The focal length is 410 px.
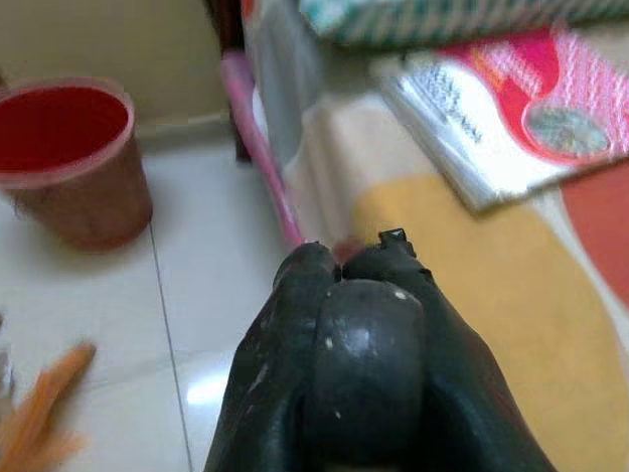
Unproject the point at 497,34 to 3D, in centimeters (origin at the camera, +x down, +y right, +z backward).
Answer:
(-23.5, 21.4, -47.2)

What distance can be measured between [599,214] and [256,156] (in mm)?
492

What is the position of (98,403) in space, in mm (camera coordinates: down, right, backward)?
(314, -407, -772)

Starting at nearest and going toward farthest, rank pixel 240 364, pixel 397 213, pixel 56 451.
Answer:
pixel 240 364, pixel 397 213, pixel 56 451

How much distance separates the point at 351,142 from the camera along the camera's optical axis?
1.346 feet

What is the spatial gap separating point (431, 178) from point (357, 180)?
0.226ft

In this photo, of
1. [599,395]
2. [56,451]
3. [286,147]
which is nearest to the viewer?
[599,395]

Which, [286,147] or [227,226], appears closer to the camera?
[286,147]

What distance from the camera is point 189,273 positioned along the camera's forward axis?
0.914 m

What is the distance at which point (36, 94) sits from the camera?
83.3cm

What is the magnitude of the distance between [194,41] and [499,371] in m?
0.987

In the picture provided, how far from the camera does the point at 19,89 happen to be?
32.27 inches

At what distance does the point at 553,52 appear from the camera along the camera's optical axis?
472 mm

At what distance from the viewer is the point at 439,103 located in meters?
0.409

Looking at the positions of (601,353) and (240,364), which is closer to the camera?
(240,364)

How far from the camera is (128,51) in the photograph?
2.874ft

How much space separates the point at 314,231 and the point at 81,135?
27.21 inches

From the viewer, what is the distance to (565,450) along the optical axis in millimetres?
272

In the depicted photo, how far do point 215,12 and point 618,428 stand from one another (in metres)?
0.856

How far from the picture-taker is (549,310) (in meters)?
0.318

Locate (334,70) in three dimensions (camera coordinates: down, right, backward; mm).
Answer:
(-181, 22, -447)

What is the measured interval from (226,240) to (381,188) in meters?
0.640
